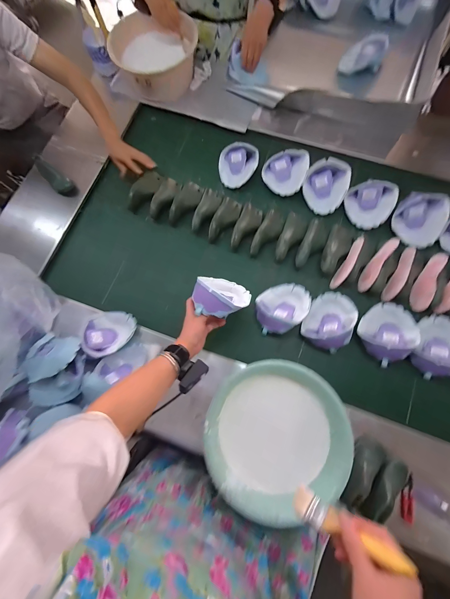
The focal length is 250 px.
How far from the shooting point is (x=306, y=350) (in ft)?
2.335

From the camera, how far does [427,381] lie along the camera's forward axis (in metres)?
0.669

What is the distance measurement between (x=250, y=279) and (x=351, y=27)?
113.1 cm

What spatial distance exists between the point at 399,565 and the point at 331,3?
1599 millimetres

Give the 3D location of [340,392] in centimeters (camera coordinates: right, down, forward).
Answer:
(32.7, 26.3, 71.4)

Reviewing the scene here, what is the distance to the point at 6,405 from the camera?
0.629 meters

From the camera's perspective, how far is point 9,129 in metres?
0.948

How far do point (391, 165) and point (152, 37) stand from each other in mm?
944

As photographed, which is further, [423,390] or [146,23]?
[146,23]

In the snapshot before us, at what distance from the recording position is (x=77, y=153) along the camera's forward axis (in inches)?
35.80

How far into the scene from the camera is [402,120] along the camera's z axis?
2.620 feet

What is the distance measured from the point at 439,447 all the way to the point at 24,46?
5.412ft

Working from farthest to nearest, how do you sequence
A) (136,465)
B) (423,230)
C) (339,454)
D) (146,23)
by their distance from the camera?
(146,23)
(423,230)
(136,465)
(339,454)

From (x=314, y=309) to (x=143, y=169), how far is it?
717 mm

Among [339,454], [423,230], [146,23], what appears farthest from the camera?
[146,23]

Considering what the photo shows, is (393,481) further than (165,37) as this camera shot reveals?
No

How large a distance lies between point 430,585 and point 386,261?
1.553 meters

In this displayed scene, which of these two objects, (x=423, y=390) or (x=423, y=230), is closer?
(x=423, y=390)

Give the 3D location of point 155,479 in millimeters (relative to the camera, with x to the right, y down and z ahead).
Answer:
(-151, 394, 550)

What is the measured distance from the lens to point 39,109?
0.972 meters

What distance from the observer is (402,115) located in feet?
2.580

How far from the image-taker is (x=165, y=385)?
472 millimetres

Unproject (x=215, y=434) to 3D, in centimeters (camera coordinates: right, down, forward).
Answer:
(-2.0, 30.3, 56.3)
